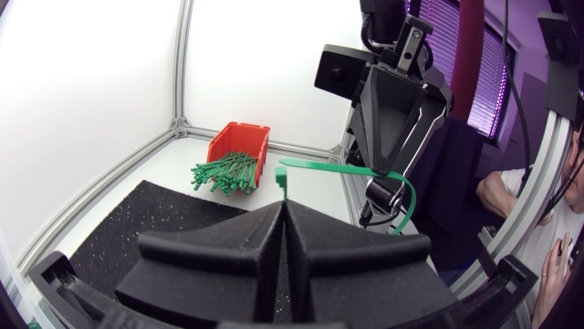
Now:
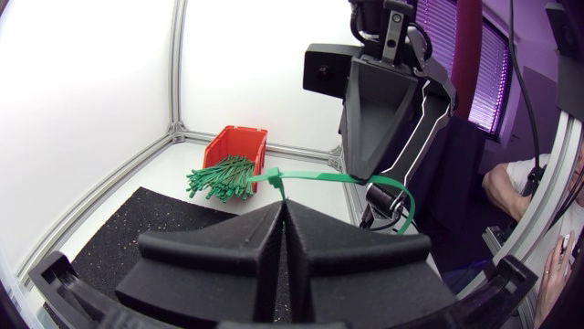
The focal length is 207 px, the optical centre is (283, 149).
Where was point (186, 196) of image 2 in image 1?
[191, 188]
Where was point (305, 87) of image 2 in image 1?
[316, 85]
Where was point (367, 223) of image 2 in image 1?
[366, 219]
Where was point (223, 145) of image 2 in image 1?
[226, 141]
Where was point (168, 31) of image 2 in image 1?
[174, 27]
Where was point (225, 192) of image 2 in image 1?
[229, 185]
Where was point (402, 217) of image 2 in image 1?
[401, 213]
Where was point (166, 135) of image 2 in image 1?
[169, 130]
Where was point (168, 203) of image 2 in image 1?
[171, 196]
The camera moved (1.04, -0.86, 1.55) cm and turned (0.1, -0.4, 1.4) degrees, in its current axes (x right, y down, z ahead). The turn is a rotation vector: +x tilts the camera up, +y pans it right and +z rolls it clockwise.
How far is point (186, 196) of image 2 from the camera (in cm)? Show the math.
Same point in image 1: (191, 188)
Lens distortion: too large to triangulate
Estimated depth ≈ 51.0 cm
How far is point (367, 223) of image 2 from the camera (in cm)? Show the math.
Same point in image 1: (366, 219)
Lens distortion: too large to triangulate
Estimated depth ≈ 41.8 cm
